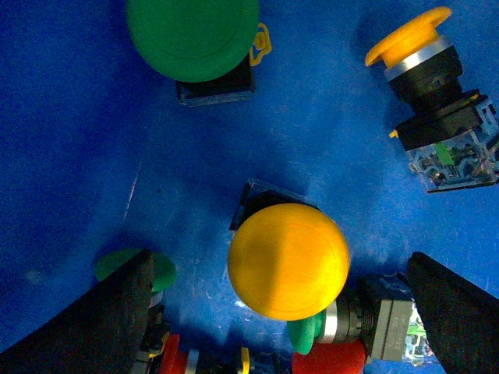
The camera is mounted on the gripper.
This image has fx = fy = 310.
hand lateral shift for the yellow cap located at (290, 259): Right 0.4 cm
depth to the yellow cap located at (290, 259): 9.4 cm
